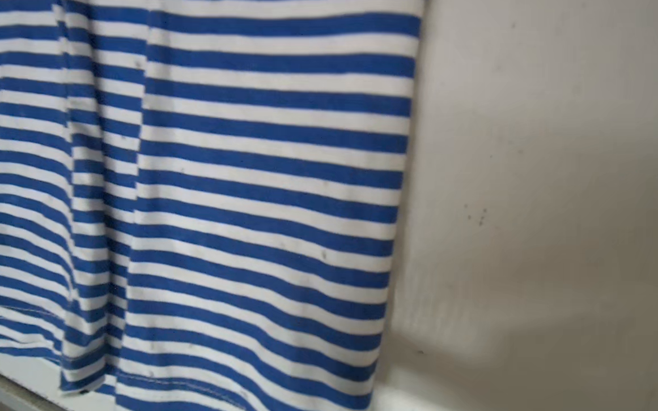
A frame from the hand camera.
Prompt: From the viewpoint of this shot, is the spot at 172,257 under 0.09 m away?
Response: No.

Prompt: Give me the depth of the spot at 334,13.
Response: 0.109 m.

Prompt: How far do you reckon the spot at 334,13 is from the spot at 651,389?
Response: 0.128 m.

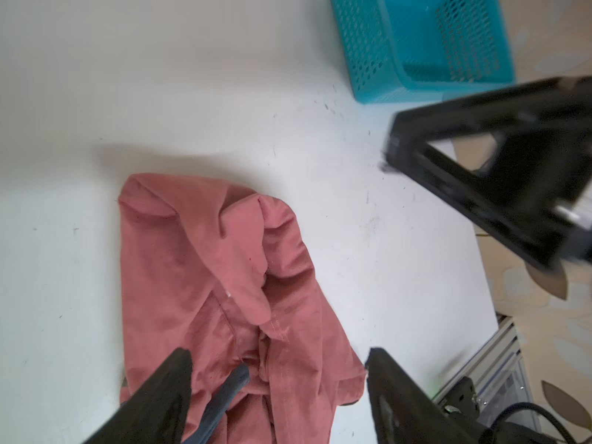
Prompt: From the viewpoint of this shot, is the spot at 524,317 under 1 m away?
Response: Yes.

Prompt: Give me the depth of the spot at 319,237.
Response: 0.359 m.

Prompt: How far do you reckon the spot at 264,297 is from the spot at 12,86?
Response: 0.300 m.

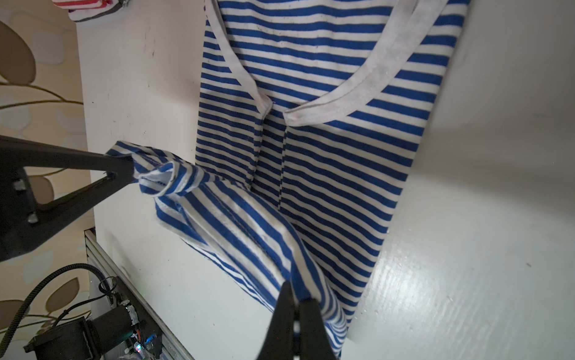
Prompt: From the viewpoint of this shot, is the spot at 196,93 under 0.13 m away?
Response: No.

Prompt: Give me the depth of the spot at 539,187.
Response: 0.103 m.

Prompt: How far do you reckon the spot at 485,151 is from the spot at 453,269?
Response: 0.071 m.

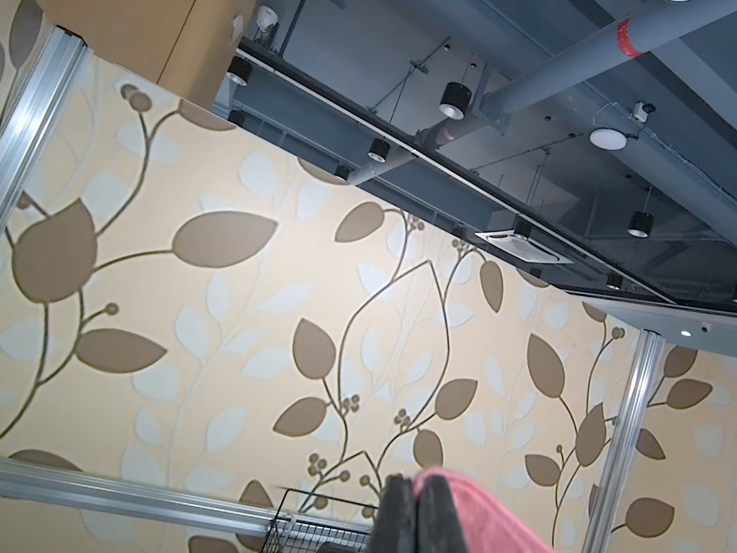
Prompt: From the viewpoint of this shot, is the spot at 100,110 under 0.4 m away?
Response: No.

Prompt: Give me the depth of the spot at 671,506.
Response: 0.849 m.

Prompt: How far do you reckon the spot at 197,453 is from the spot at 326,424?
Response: 0.204 m.

